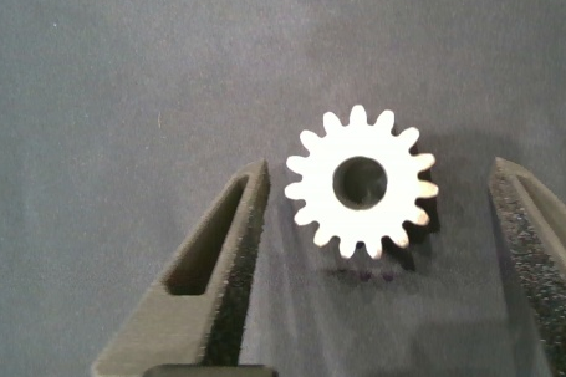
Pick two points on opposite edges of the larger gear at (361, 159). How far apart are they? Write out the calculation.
Actual size ≈ 3.6 cm
Edges: (361, 106), (361, 242)
Apparent size = 242 - 106 = 136 px
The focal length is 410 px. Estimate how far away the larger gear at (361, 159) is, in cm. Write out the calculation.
Depth = focal length × actual size / apparent size = 410 × 3.6 / 136 = 10.9 cm
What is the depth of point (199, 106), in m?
0.142
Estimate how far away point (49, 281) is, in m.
0.151
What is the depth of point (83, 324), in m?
0.150
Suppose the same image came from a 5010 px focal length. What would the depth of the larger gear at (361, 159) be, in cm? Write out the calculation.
Depth = focal length × actual size / apparent size = 5010 × 3.6 / 136 = 132.6 cm
